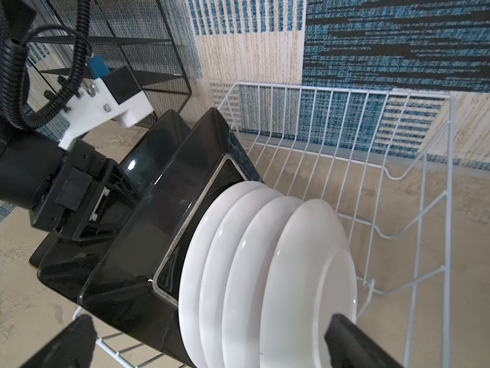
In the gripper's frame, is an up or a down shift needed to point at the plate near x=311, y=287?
It's down in the gripper's frame.
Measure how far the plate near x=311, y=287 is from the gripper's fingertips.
It's 130 mm.
